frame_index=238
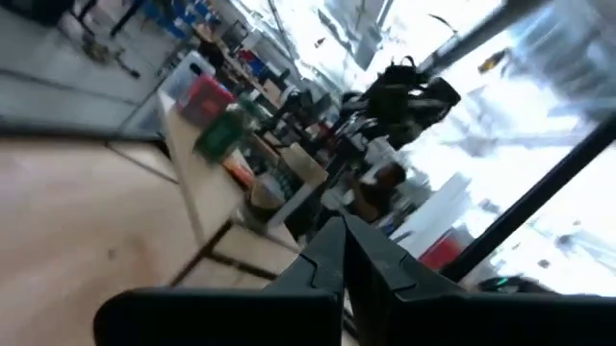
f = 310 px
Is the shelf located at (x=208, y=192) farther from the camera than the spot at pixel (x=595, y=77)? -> No
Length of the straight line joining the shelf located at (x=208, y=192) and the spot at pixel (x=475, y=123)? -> 344.5 centimeters
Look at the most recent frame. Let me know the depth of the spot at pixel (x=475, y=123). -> 321.8 centimeters
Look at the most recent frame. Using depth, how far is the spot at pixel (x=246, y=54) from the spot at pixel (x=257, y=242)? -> 444.7 centimeters
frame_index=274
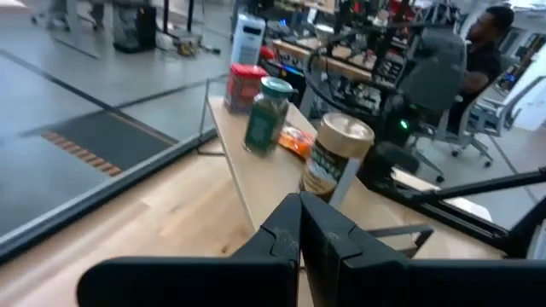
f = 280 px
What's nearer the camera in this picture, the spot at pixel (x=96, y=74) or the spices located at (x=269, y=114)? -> The spices located at (x=269, y=114)
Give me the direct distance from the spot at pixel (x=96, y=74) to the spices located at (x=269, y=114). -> 295.4 centimeters
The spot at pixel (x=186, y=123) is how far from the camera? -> 233.9 centimeters
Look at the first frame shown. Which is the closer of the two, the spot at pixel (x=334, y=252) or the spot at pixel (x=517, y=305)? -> The spot at pixel (x=517, y=305)
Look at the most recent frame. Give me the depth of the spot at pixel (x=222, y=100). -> 56.2 centimeters
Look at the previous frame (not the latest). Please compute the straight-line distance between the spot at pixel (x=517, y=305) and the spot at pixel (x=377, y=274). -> 3.4 centimeters
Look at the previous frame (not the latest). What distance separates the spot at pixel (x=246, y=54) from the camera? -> 433.5 centimeters
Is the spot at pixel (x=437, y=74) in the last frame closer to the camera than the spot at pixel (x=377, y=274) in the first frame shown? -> No
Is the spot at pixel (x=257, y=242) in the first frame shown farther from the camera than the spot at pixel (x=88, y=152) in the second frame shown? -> No
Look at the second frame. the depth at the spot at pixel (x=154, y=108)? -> 239.9 centimeters
